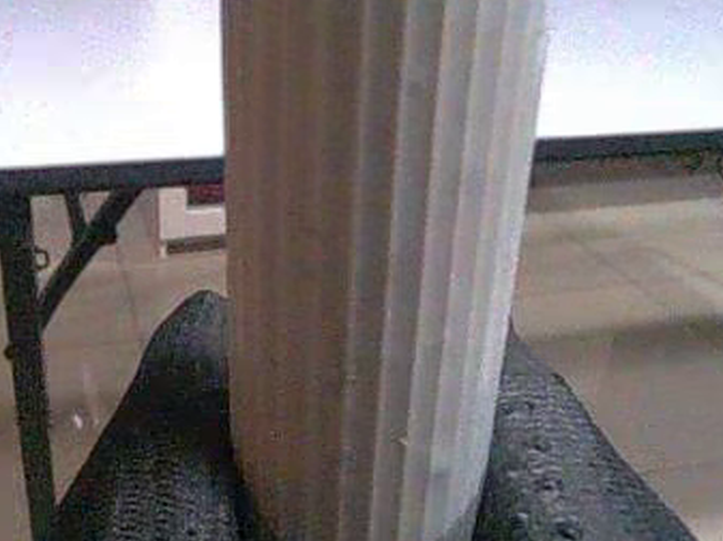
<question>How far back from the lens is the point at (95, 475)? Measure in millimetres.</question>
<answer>The point at (95, 475) lies at roughly 66 mm from the camera.</answer>
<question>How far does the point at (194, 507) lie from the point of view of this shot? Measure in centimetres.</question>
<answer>The estimated depth of the point at (194, 507) from the camera is 6.2 cm.</answer>
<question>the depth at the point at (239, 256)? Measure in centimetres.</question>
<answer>The depth of the point at (239, 256) is 6.0 cm.</answer>
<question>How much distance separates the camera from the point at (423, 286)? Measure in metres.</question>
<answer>The z-distance from the camera to the point at (423, 286) is 0.056 m.</answer>
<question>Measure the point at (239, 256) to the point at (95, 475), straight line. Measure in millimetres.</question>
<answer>The real-world distance between the point at (239, 256) and the point at (95, 475) is approximately 22 mm.</answer>
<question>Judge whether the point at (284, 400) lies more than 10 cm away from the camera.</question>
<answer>No.</answer>
